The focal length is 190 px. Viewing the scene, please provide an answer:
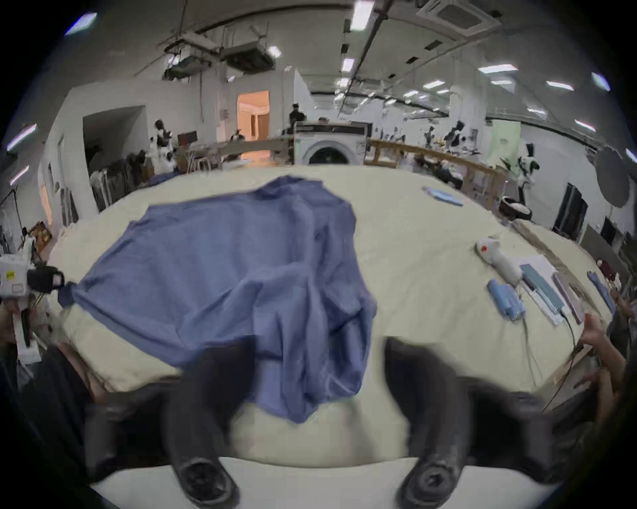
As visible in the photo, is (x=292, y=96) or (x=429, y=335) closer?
(x=429, y=335)

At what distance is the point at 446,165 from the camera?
3253 mm

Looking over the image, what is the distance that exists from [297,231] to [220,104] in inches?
268.15

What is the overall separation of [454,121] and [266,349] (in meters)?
7.370

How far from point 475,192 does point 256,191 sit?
4.994 meters

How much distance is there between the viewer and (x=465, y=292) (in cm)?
21.6

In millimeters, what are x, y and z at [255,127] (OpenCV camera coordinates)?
(-2111, -4306, 5221)

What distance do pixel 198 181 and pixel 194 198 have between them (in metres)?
0.366

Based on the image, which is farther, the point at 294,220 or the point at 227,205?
the point at 227,205

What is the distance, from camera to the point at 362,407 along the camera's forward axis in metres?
0.118

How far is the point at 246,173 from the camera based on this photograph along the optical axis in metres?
0.836

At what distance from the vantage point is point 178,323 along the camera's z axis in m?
0.170

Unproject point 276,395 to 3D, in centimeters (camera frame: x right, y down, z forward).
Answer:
(-3.3, 11.1, 12.0)

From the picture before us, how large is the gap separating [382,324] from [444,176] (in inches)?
172.42

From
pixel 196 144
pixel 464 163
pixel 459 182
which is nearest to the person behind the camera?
pixel 464 163

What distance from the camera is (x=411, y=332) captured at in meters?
0.176

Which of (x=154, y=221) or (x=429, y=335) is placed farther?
(x=154, y=221)

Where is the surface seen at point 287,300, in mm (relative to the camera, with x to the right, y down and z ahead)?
(-29, 44, 174)

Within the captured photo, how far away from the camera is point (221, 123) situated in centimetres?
458.0

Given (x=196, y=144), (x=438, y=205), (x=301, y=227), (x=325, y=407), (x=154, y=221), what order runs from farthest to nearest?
(x=196, y=144)
(x=438, y=205)
(x=154, y=221)
(x=301, y=227)
(x=325, y=407)

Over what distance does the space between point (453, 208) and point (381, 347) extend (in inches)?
22.69

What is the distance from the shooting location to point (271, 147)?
1507mm

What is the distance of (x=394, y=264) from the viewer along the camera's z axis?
0.269 m
